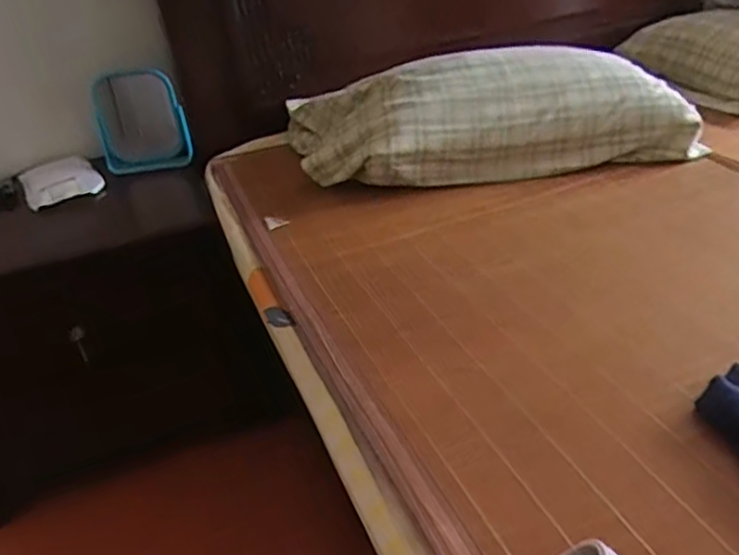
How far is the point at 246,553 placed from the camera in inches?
53.38

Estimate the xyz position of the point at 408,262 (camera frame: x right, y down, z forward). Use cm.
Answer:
(5.4, -2.1, 89.2)

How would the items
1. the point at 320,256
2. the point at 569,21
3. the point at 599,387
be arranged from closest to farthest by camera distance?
the point at 599,387 < the point at 320,256 < the point at 569,21

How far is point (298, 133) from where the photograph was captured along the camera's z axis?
1249 millimetres

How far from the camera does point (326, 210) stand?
100.7 cm

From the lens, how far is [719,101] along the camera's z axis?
4.063 ft

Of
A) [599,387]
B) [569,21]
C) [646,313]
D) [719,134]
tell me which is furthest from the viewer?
[569,21]

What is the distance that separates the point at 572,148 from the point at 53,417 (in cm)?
96.8

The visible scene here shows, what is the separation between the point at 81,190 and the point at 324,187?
0.428m

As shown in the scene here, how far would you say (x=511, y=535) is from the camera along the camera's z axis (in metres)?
0.520

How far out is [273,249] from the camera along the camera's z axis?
93.2 centimetres

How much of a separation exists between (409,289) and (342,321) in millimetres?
110

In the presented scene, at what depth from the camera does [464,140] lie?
3.373 feet

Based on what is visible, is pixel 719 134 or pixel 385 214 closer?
pixel 385 214

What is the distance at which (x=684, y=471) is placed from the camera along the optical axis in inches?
22.25

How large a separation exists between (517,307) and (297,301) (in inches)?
10.71

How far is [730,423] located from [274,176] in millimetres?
773

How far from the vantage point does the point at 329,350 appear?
750 millimetres

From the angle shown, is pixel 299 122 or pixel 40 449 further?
pixel 299 122

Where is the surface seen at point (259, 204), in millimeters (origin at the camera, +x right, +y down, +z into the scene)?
(-183, -121, 1068)

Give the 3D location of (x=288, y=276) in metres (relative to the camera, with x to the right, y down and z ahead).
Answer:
(-0.110, -0.002, 0.878)

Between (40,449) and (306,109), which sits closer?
(40,449)

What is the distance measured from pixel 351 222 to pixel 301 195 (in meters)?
0.120
